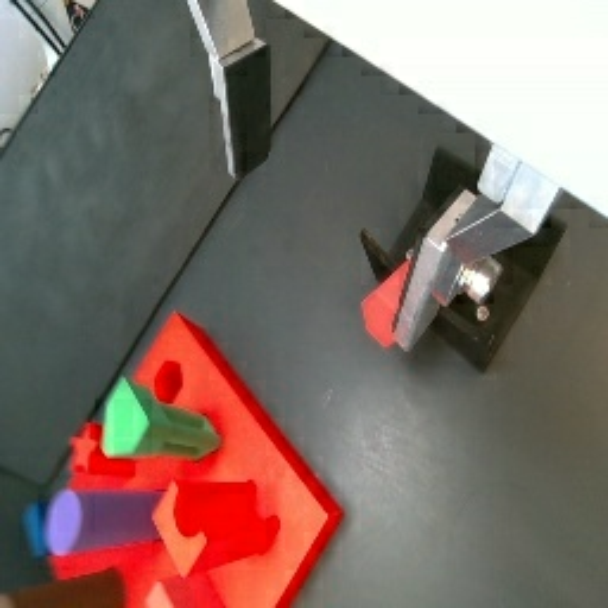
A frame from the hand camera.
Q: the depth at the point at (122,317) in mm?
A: I'd estimate 467mm.
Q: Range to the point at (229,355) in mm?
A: 424mm, roughly.
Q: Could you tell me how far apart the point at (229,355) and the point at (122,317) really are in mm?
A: Estimated: 152mm.
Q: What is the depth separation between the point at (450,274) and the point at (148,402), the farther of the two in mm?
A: Roughly 171mm farther from the camera.
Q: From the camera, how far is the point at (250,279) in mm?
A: Its depth is about 439mm.
